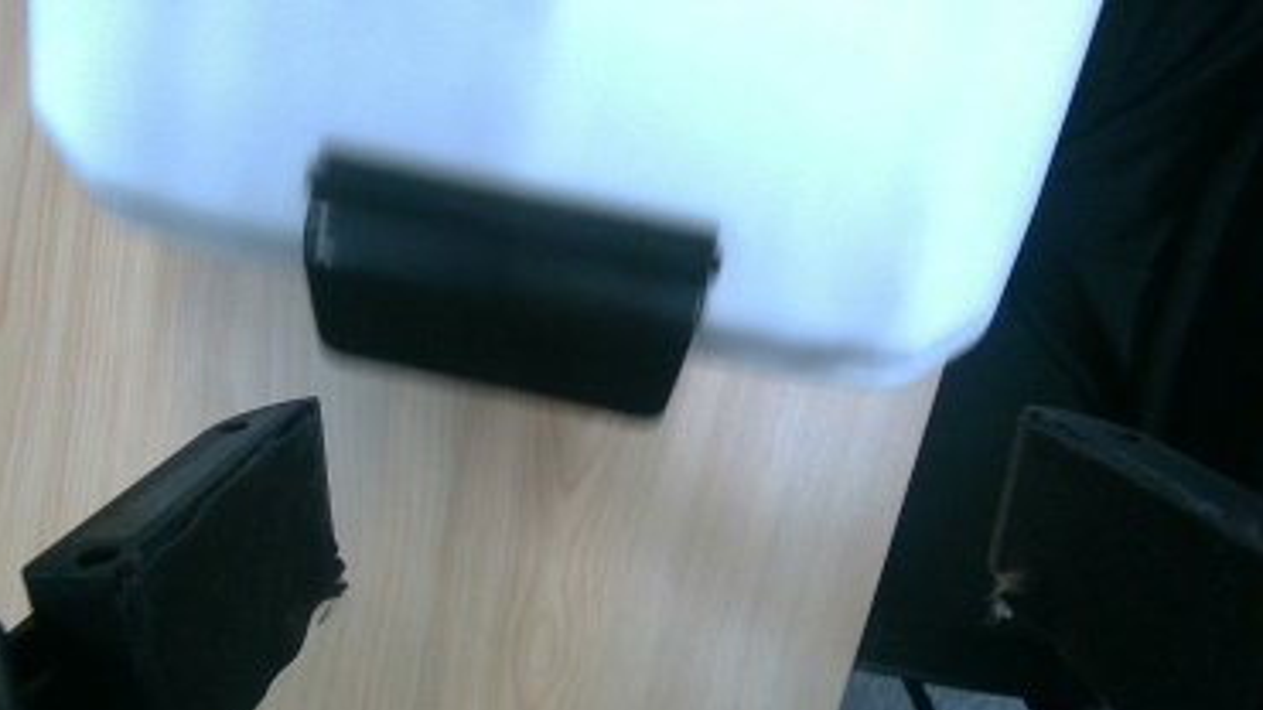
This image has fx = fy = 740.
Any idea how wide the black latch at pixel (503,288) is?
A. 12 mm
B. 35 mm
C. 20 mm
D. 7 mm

B. 35 mm

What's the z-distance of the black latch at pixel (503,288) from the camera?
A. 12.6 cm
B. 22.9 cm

A. 12.6 cm

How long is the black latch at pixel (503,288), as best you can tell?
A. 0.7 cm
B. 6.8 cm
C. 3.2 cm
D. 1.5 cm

B. 6.8 cm

